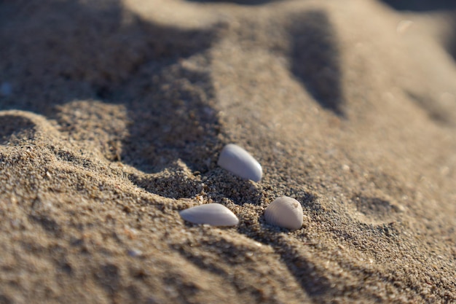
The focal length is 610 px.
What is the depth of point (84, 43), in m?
0.28
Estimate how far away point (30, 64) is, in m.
0.27
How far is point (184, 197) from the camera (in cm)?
21.8
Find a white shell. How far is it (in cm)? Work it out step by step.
Pixel: (210, 215)
Edge pixels: (179, 212), (238, 219)
Apparent size = √((238 − 179)² + (219 − 212)²) = 59 px
Actual size ≈ 2.0 cm
Distance = focal length × actual size ÷ apparent size = 610 × 2.0 ÷ 59 = 20.7 cm
